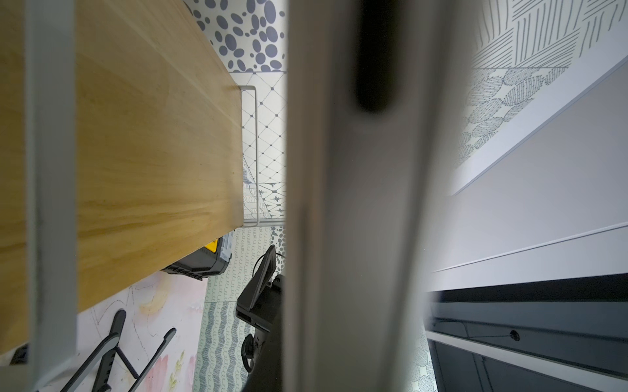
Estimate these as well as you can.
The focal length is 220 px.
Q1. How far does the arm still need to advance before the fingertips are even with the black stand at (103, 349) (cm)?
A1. 13.2

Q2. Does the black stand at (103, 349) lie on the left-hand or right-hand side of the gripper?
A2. left

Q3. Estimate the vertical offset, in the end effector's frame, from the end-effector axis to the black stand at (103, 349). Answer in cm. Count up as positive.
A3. -26.0

